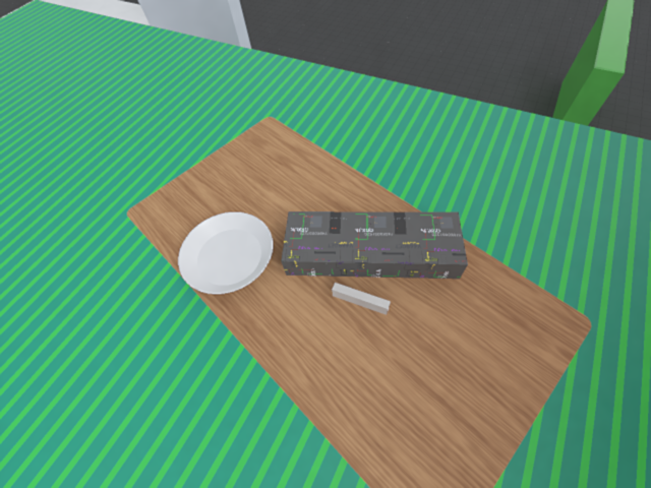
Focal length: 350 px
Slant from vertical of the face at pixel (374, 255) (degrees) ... 90 deg
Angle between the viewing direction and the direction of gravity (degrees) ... 32 deg
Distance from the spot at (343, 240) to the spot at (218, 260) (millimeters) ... 163 mm
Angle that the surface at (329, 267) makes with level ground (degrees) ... 90 deg
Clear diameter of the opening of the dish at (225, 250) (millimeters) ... 115 mm
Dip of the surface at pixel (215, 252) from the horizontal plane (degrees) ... 0 deg
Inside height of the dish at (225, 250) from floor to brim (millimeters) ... 15 mm
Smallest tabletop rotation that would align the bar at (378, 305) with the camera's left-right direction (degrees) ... 22 deg
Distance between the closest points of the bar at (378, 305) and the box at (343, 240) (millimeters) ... 17 mm
